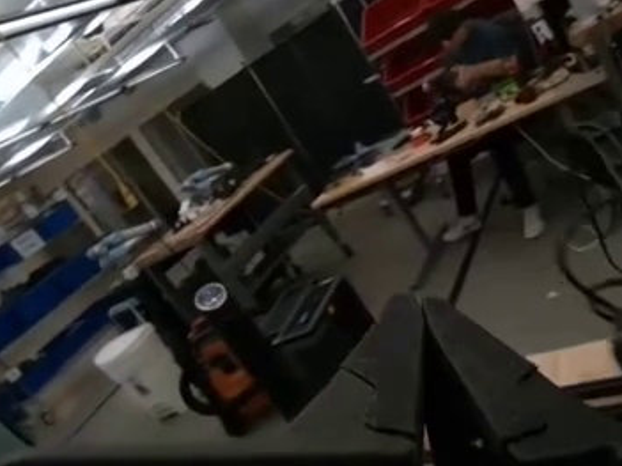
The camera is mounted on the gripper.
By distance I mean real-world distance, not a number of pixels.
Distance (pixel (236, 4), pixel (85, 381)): 368.8 cm.
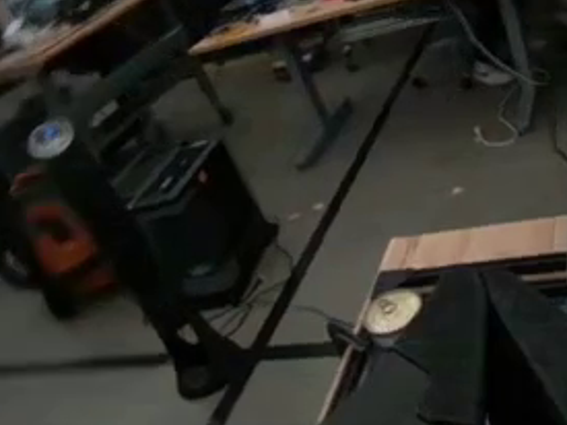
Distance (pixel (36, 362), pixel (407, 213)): 165.8 cm.
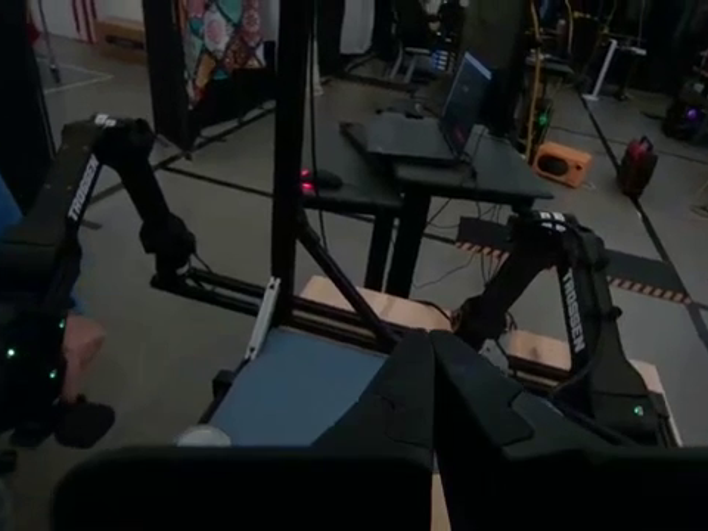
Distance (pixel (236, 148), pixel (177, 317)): 208.7 cm.
